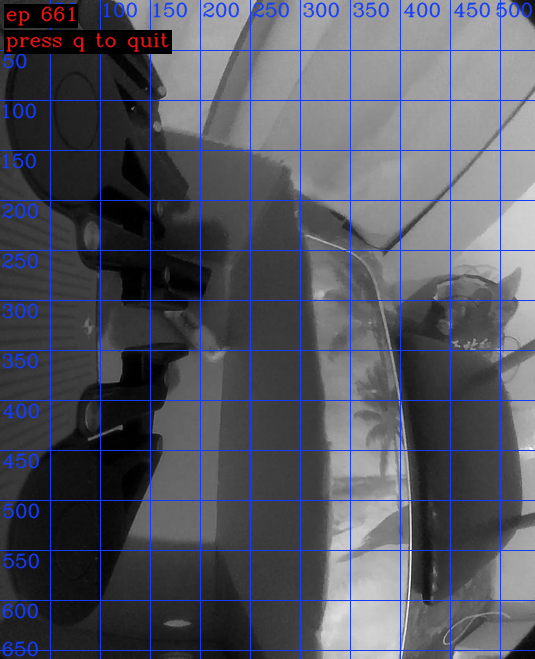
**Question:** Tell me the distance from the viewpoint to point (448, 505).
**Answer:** About 28.1 cm.

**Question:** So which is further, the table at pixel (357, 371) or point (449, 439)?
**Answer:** Point (449, 439).

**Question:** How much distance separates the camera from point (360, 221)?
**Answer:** About 112.8 cm.

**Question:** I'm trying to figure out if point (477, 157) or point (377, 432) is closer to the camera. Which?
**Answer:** Point (377, 432).

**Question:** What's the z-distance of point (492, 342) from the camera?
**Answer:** About 75.5 cm.

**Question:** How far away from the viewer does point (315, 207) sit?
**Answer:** About 106.0 cm.

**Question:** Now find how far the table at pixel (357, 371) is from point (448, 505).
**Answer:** About 23.7 cm.

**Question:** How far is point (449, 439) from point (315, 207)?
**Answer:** About 93.4 cm.

